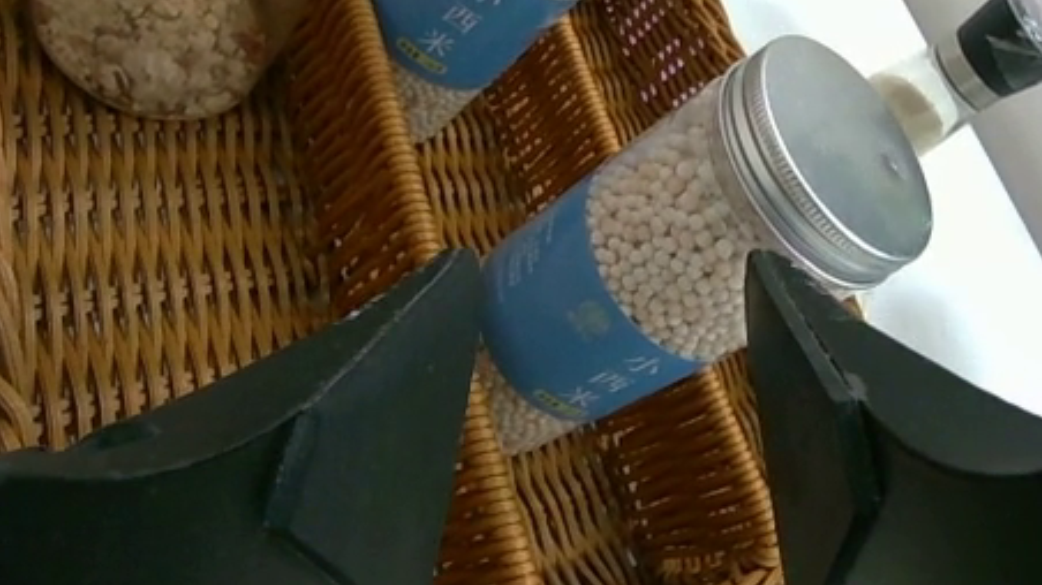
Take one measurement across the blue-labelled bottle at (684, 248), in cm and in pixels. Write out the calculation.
True size: about 5.5 cm
Edges: (633, 143), (733, 348)
Size in pixels = sqrt((733 - 633)^2 + (348 - 143)^2) = 228 px
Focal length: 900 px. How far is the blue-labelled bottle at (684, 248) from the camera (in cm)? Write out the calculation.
Distance = focal length * true size / size in pixels = 900 * 5.5 / 228 = 21.7 cm
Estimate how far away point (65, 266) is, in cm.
22.0
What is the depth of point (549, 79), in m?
0.330
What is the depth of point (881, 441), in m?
0.071
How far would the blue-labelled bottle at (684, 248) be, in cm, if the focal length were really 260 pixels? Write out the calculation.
Distance = focal length * true size / size in pixels = 260 * 5.5 / 228 = 6.3 cm
